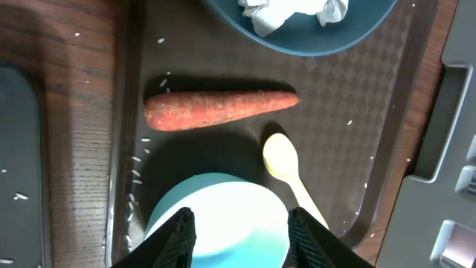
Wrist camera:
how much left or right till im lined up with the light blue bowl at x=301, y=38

4.7 cm right.

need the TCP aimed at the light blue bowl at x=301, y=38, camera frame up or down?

Up.

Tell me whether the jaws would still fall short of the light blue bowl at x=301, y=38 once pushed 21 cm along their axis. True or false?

False.

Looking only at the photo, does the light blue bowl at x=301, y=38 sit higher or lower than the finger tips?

Higher.

